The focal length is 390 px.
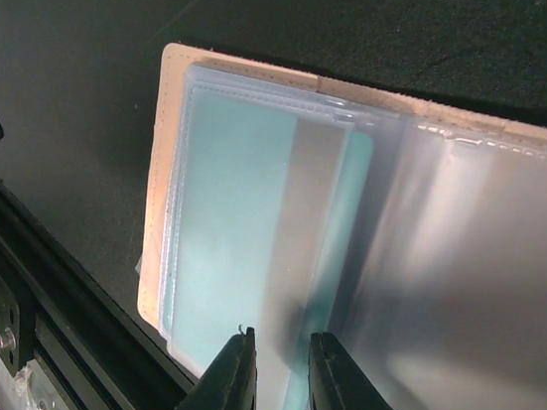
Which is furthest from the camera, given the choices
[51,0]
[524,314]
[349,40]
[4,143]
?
[4,143]

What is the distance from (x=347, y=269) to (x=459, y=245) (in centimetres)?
2.5

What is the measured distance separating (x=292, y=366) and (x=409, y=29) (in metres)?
0.086

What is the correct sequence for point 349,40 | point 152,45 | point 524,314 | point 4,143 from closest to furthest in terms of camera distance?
point 524,314 → point 349,40 → point 152,45 → point 4,143

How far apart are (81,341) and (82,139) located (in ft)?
0.350

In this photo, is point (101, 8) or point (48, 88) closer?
point (101, 8)

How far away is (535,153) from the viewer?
0.067 meters

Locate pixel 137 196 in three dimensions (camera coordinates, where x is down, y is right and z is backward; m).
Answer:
(-0.004, -0.055, -0.155)

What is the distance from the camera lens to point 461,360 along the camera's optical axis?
79 millimetres

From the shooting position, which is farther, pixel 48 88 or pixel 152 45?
pixel 48 88

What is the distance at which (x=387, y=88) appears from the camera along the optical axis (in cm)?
8.8

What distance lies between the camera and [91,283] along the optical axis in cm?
20.2

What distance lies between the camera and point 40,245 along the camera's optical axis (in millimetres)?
236

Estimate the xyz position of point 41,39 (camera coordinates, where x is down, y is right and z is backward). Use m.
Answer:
(-0.081, -0.113, -0.189)

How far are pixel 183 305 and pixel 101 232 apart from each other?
2.85 inches

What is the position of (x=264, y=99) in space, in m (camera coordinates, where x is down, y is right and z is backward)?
(-0.026, -0.002, -0.097)

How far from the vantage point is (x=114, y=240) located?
0.561 feet

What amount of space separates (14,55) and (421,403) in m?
0.250

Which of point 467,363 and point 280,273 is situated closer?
point 467,363

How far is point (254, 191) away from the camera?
0.102 m

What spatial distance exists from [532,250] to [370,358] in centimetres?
4.4

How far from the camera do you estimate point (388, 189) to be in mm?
81

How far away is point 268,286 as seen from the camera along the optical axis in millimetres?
104
